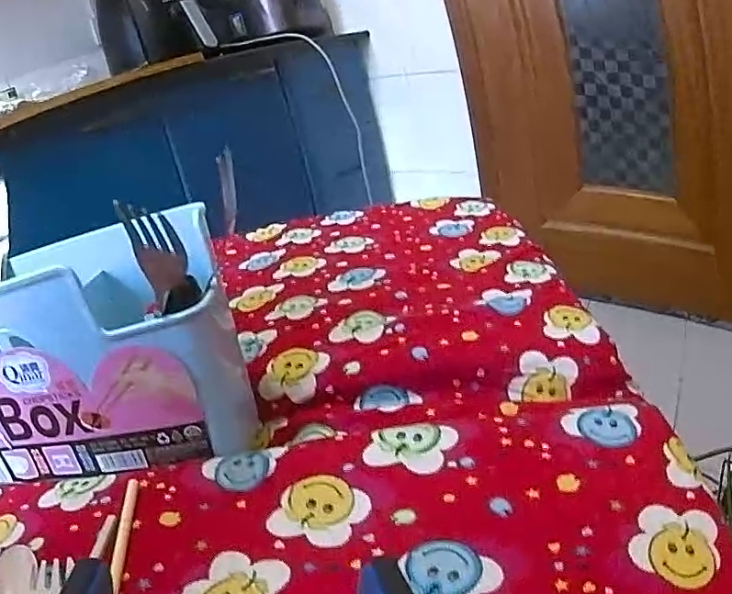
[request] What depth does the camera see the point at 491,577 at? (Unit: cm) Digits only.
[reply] 16.8
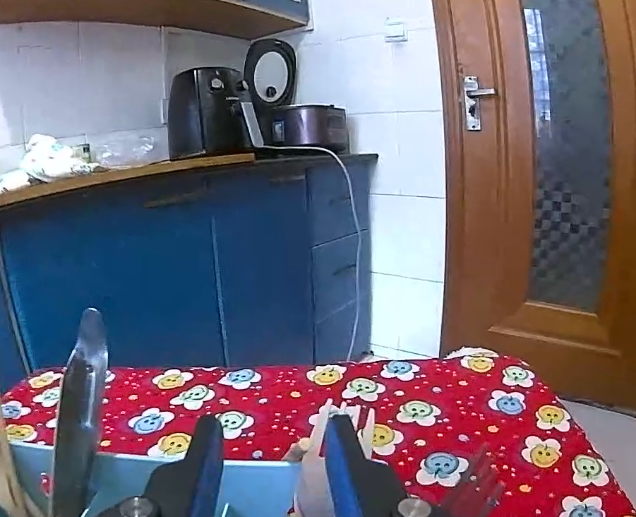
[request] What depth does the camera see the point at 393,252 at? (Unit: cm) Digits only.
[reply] 157.0
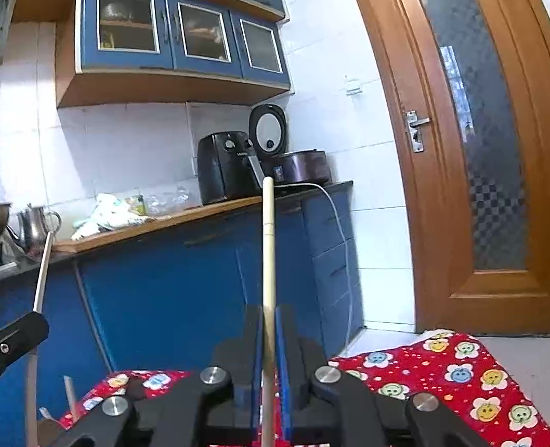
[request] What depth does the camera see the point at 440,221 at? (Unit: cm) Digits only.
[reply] 125.2
